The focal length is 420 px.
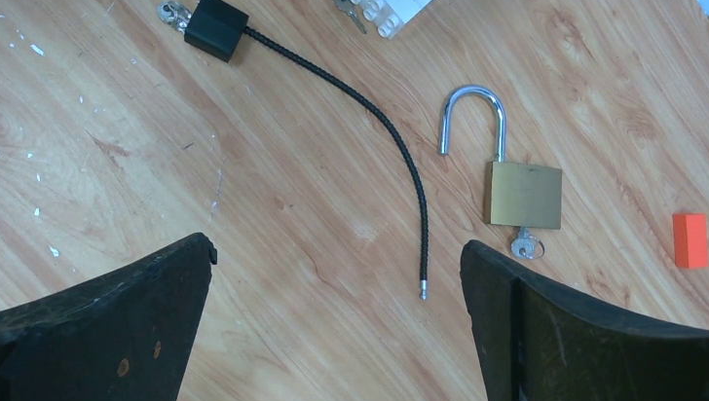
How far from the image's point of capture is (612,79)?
1.253 feet

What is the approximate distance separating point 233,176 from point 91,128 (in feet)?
0.30

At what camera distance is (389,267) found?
316 mm

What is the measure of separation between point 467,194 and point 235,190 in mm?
180

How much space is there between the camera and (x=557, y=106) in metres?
0.36

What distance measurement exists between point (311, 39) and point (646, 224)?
0.35 metres

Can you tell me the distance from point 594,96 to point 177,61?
0.35 m

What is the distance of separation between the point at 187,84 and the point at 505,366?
25.9 centimetres

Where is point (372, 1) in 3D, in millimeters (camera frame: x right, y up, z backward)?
(13, 140, -292)

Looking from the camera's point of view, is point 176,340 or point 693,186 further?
point 693,186

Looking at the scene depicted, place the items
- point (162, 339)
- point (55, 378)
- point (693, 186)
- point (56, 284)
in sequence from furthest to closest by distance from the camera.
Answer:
point (693, 186), point (56, 284), point (162, 339), point (55, 378)

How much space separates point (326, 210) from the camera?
30.4 cm

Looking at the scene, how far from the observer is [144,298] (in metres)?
0.10

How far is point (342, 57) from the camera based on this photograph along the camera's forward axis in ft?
1.01

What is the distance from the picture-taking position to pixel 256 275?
0.29m

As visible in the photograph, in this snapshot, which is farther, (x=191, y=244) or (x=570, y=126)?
(x=570, y=126)

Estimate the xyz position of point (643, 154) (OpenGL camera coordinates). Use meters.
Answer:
(0.271, 0.043, -0.390)

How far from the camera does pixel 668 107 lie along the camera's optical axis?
40.1 centimetres

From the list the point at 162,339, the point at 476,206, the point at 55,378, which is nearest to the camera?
the point at 55,378

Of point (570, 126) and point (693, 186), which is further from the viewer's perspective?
point (693, 186)

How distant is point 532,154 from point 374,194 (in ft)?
0.48

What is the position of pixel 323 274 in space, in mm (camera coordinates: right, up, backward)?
(-22, -54, -302)

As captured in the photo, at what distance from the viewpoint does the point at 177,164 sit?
0.28 metres
